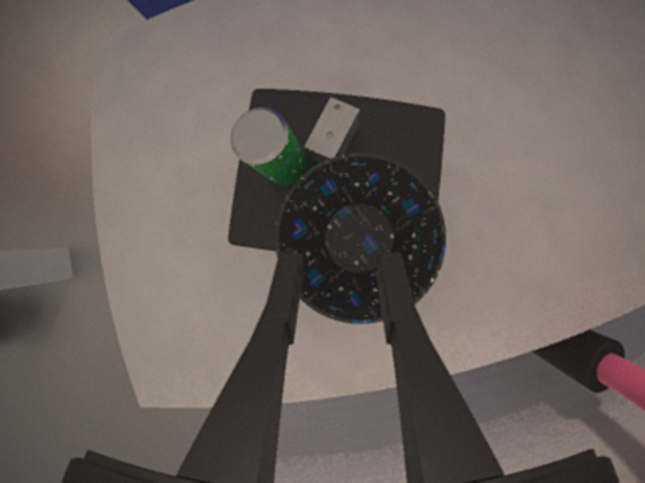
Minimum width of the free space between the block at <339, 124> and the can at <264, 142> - 0.4 cm
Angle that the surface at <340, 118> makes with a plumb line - 90 deg
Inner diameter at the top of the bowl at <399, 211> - 16.5 cm
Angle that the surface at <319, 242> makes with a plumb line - 35 deg
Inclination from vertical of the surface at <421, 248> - 29 deg
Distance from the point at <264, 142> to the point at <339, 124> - 10.6 cm
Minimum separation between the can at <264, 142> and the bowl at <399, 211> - 1.5 cm
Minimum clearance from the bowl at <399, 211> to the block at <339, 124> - 0.8 cm
